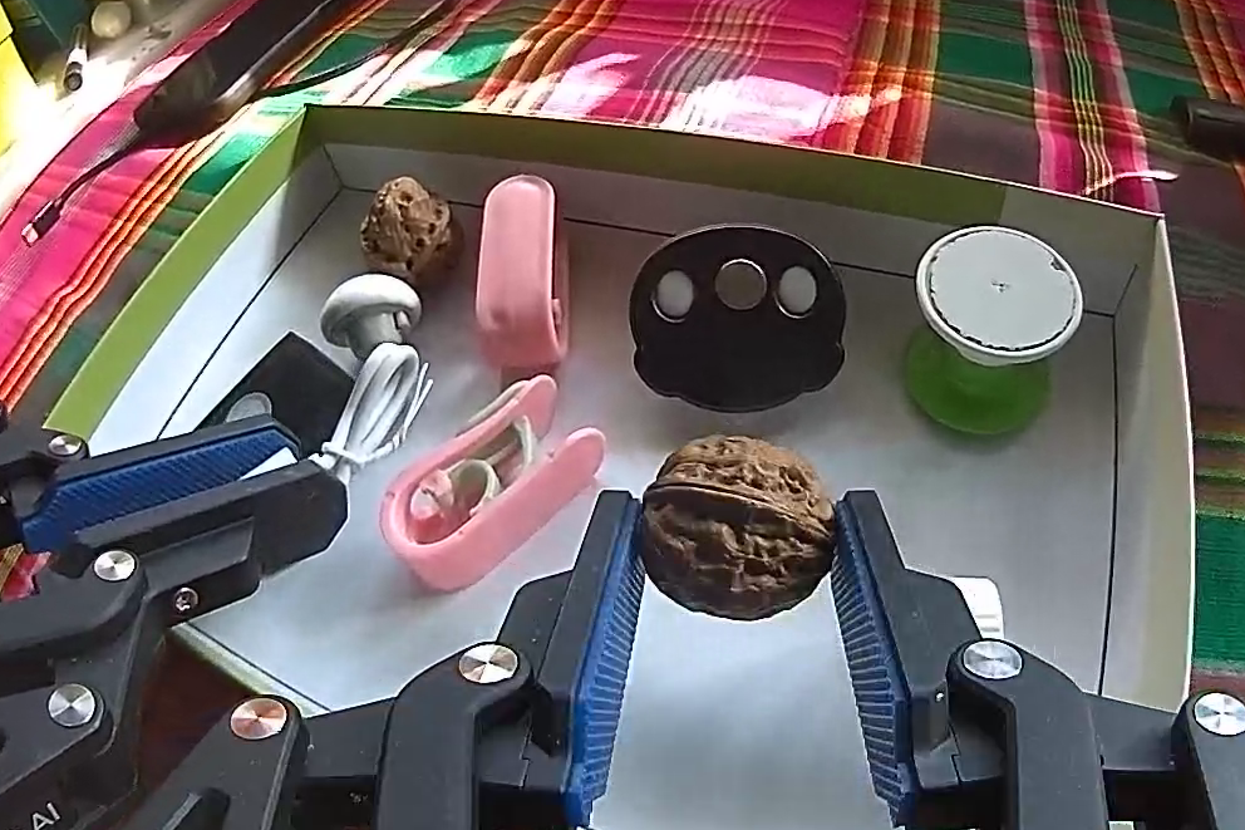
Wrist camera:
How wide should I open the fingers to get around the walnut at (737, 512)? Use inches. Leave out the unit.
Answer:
1.1
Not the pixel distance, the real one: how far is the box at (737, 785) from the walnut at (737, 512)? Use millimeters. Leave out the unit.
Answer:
56
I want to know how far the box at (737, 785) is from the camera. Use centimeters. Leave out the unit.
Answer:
11.9
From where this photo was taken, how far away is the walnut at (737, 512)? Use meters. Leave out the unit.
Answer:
0.108
